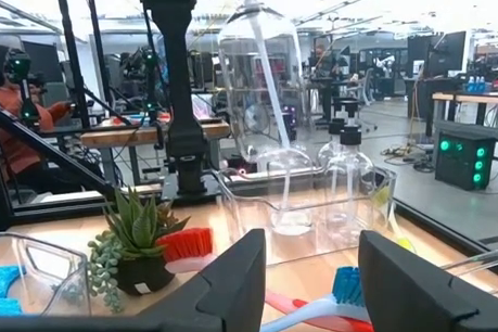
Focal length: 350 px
Operator: In the gripper's frame, what is the left/right and up/down move toward the red-tipped brush at (x=188, y=252)? Use mm. Just the number. Use signs: + is right and up.
Robot: [-110, -147]
Operator: The blue brush at (x=340, y=304) sits on which side of the fingers, left or right?
Robot: right
Operator: Tell me how much farther the gripper must advance to line up with the blue brush at (x=340, y=304). Use mm. Just the number.
Robot: 182
Operator: So how far away from us is the red-tipped brush at (x=188, y=252) in this picture? Use mm. Just the number.
Robot: 394
Operator: My camera shows the blue brush at (x=340, y=304); should I move up or down in this frame to point straight at it?
Robot: down
